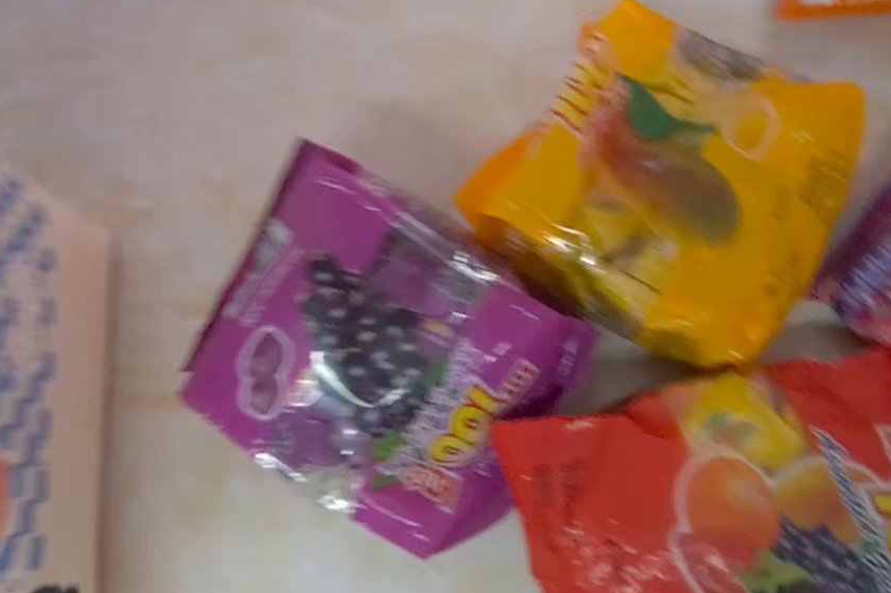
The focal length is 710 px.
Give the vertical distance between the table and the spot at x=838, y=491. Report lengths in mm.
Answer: 53
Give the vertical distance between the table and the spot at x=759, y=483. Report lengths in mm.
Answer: 59
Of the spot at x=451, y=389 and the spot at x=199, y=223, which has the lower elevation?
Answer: spot at x=199, y=223
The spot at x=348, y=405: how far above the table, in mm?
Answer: 66
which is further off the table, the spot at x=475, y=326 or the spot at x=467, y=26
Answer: spot at x=475, y=326
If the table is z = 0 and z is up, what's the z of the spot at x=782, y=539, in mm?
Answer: 61
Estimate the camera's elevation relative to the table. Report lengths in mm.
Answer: 361
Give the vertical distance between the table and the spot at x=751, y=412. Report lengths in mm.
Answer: 52
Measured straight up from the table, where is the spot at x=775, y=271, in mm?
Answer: 67
